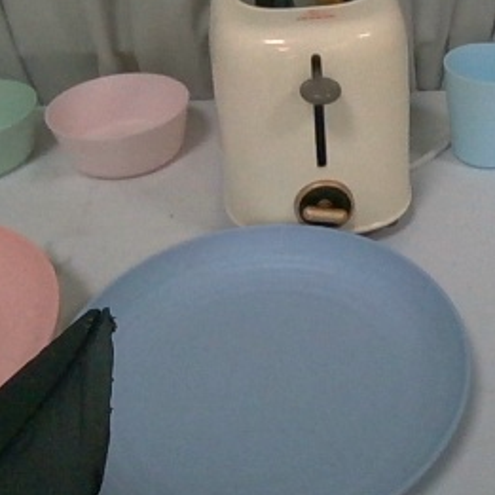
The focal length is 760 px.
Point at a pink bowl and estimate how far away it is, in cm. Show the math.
Location: (109, 148)
Opposite edges: (48, 126), (184, 126)
Apparent span = 184 - 48 = 136 px
Actual span ~ 11.4 cm
Depth = focal length * actual span / apparent span = 760 * 11.4 / 136 = 63.7 cm
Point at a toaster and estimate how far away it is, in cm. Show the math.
Location: (311, 78)
Opposite edges: (216, 88), (409, 84)
Apparent span = sqrt((409 - 216)**2 + (88 - 84)**2) = 193 px
Actual span ~ 12.5 cm
Depth = focal length * actual span / apparent span = 760 * 12.5 / 193 = 49.2 cm
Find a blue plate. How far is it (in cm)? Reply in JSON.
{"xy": [289, 391], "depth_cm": 41.6}
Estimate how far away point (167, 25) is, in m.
0.66
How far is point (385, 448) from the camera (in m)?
0.38
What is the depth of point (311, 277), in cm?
49.3
